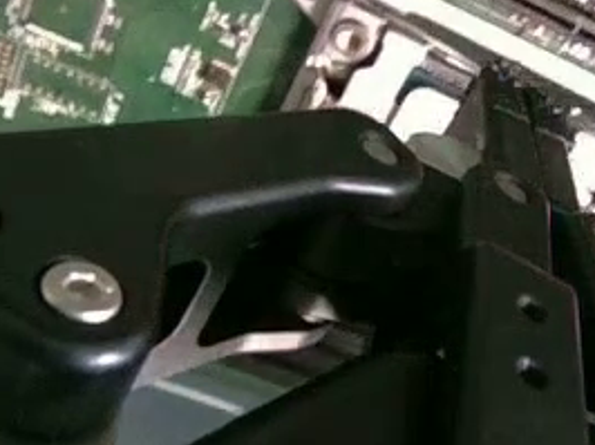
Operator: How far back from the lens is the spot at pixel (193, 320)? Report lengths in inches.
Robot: 3.9
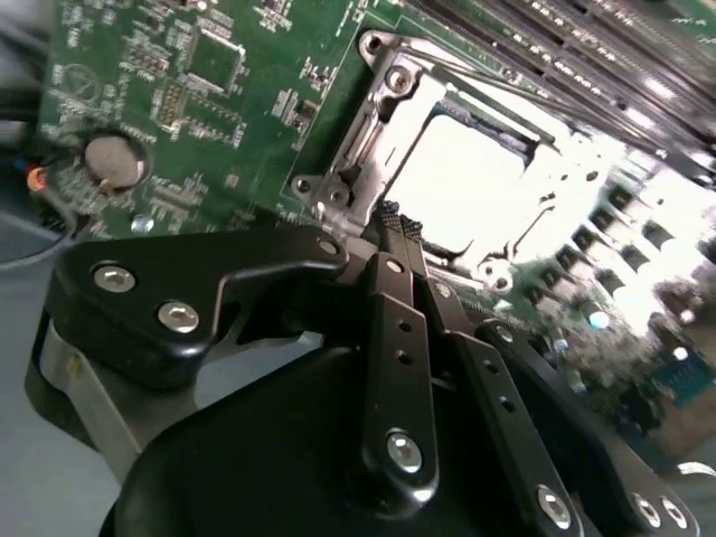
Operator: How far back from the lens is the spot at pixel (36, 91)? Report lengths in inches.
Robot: 6.6
